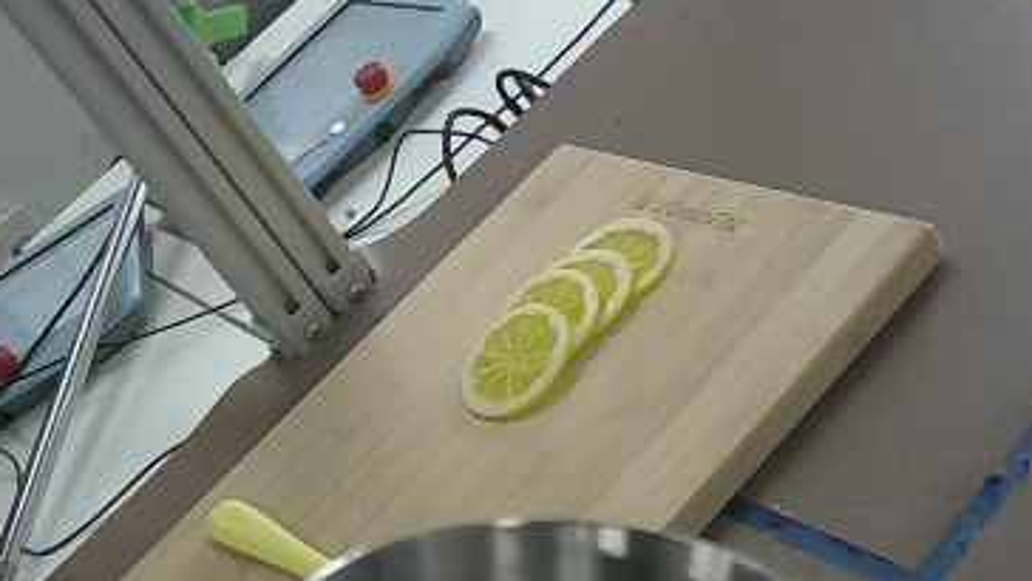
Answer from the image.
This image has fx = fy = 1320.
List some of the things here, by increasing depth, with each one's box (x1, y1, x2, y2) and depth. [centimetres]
1. lemon slice: [462, 303, 573, 419], 59.3 cm
2. lemon slice: [505, 266, 604, 354], 60.1 cm
3. lemon slice: [556, 247, 635, 337], 60.3 cm
4. lemon slice: [576, 215, 675, 298], 61.6 cm

